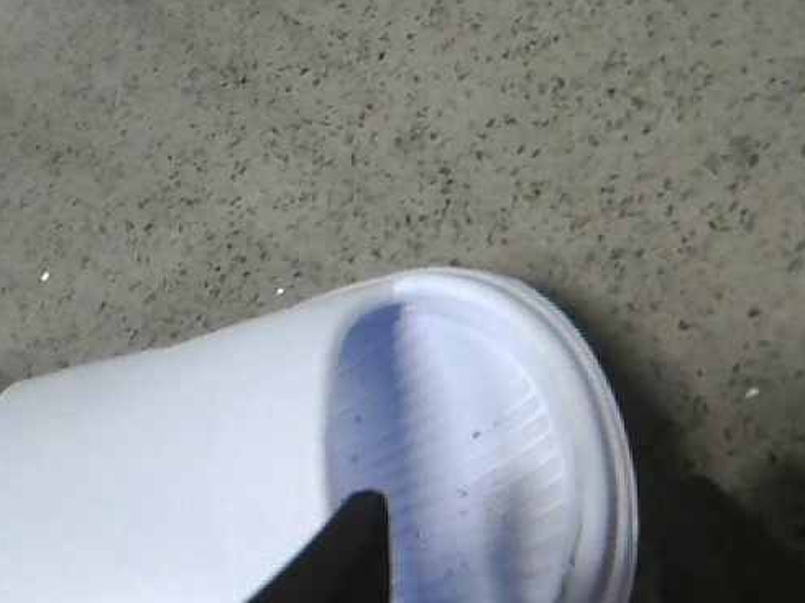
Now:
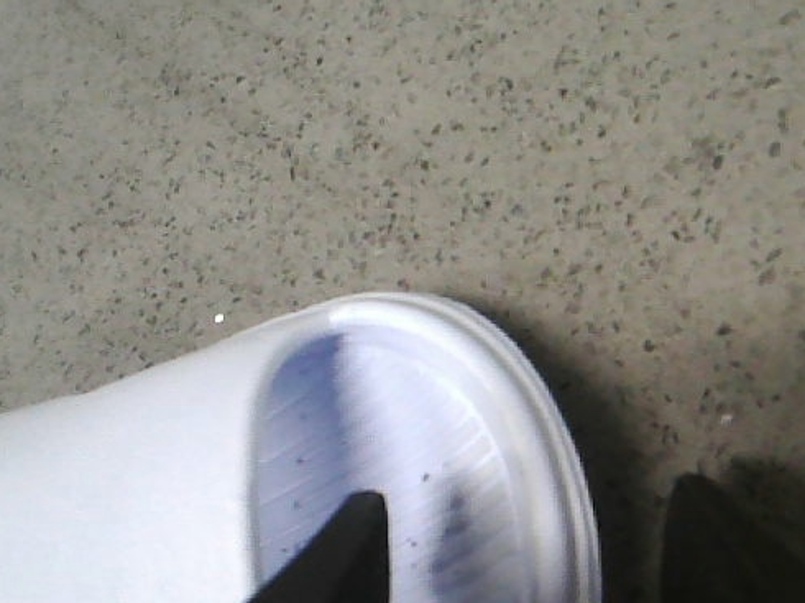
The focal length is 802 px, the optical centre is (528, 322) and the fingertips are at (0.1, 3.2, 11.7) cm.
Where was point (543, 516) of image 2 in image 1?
[588, 470]
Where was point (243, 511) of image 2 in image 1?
[320, 451]
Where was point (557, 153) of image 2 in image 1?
[604, 147]
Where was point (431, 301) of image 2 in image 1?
[487, 276]
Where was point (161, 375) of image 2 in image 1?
[231, 336]
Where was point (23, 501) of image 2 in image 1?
[116, 437]
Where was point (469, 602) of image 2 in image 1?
[516, 543]
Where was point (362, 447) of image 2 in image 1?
[417, 407]
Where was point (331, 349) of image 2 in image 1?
[392, 317]
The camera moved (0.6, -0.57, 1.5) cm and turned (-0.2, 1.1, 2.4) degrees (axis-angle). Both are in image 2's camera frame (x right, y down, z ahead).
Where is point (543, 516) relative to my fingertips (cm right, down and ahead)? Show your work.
Same point in image 1: (588, 470)
Lens distortion: small
Corrected for the turn = (588, 470) rotated by (0.2, -1.1, -2.4) degrees = (579, 465)
Shift in y = 465 − 516 = -51 px
Pixels from centre = 465 − 322 = 143 px
Depth = (focal length × move down − pixels from centre × move ahead) / shift = (802 × (-0.57) − 143 × 1.5) / (-51) = (-457.14 − 214.5) / (-51) = -671.64 / (-51) = 13.2 cm
Right of the camera = (x − centre x) × depth / focal length = (543 − 528) × 13.2 / 802 = 0.2 cm
Down from the camera = (y − centre y) × depth / focal length = (516 − 322) × 13.2 / 802 = 3.2 cm
Offset = (right, down, depth) − fingertips = (0.2, 3.2, 13.2) − (0.1, 3.2, 11.7) = (0.1, 0.0, 1.5) cm
Between the fingers? maybe
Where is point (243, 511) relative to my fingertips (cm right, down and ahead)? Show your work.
Same point in image 1: (320, 451)
Lens distortion: small
Corrected for the turn = (320, 451) rotated by (0.2, -1.1, -2.4) degrees = (309, 458)
Shift in x = 309 − 243 = 66 px
Pixels from centre = 309 − 528 = -219 px
Depth = (focal length × move right − pixels from centre × move ahead) / shift = (802 × 0.6 − (-219) × 1.5) / 66 = (481.2 − (-328.5)) / 66 = 809.7 / 66 = 12.3 cm
Right of the camera = (x − centre x) × depth / focal length = (243 − 528) × 12.3 / 802 = -4.4 cm
Down from the camera = (y − centre y) × depth / focal length = (511 − 322) × 12.3 / 802 = 2.9 cm
Offset = (right, down, depth) − fingertips = (-4.4, 2.9, 12.3) − (0.1, 3.2, 11.7) = (-4.5, -0.3, 0.6) cm
Between the fingers? maybe
